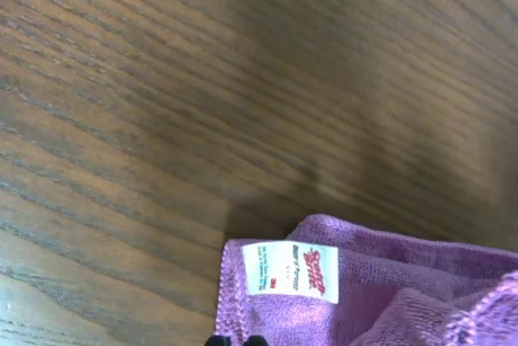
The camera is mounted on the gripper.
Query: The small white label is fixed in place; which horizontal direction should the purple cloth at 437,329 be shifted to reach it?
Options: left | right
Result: left
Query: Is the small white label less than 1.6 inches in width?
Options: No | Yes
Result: Yes
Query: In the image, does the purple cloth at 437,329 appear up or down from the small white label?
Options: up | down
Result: down
